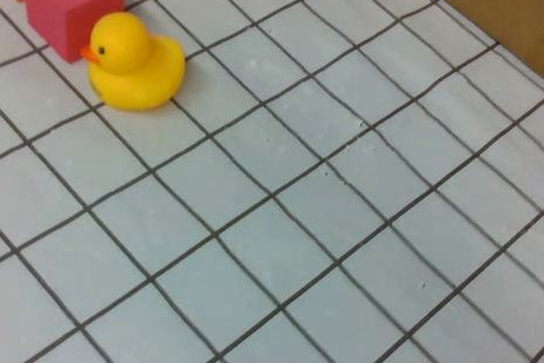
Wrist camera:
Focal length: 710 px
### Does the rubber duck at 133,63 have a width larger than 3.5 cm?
Yep

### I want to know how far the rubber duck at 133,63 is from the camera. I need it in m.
0.358 m

